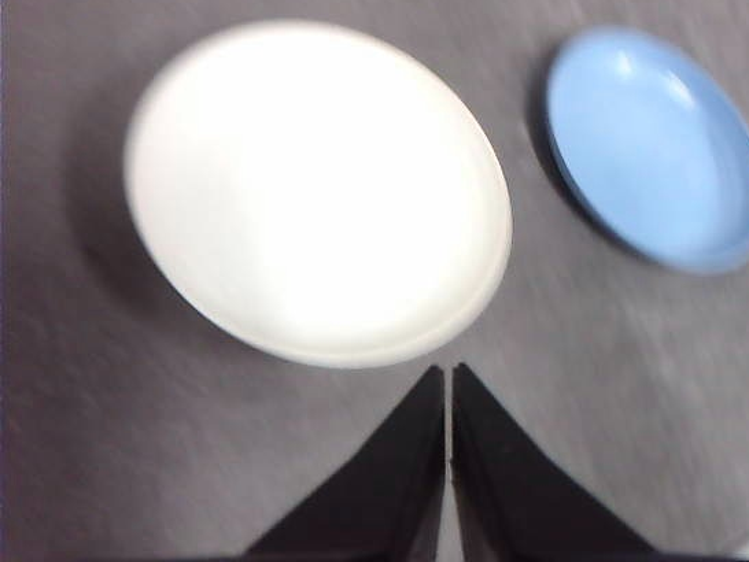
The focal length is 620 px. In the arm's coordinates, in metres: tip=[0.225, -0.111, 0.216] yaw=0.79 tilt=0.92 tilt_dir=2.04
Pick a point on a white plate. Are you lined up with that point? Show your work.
White plate: at (316, 189)
Going straight down, the gripper lands at: (287, 495)
Gap right in the picture ≈ -0.005 m (measured in the arm's xy plane; from this camera angle, the point appears right of the landing spot)
Gap up in the picture ≈ 0.158 m
Picture right, in the arm's axes = (cos(yaw), sin(yaw)) = (cos(0.79), sin(0.79)) = (0.704, 0.710)
Picture up, in the arm's axes = (-sin(yaw), cos(yaw)) = (-0.710, 0.704)
Move = gap right × picture right + gap up × picture up = -0.005 × (0.704, 0.710) + 0.158 × (-0.710, 0.704) = (-0.116, 0.108) m
Target = tip + move = (0.225, -0.111) + (-0.116, 0.108) = (0.109, -0.003) m
Distance to move = √((-0.116)² + 0.108²) = 0.158 m
Lined up (within 0.02 m)? 0.158 ≥ 0.02, so no
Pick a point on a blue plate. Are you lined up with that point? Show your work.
Blue plate: at (656, 145)
Going straight down, the gripper lands at: (287, 495)
Gap right in the picture ≈ 0.252 m
Gap up in the picture ≈ 0.260 m
Picture right, in the arm's axes = (cos(yaw), sin(yaw)) = (cos(0.79), sin(0.79)) = (0.704, 0.710)
Picture up, in the arm's axes = (-sin(yaw), cos(yaw)) = (-0.710, 0.704)
Move = gap right × picture right + gap up × picture up = 0.252 × (0.704, 0.710) + 0.260 × (-0.710, 0.704) = (-0.007, 0.362) m
Target = tip + move = (0.225, -0.111) + (-0.007, 0.362) = (0.218, 0.251) m
Distance to move = √((-0.007)² + 0.362²) = 0.362 m
Lined up (within 0.02 m)? 0.362 ≥ 0.02, so no
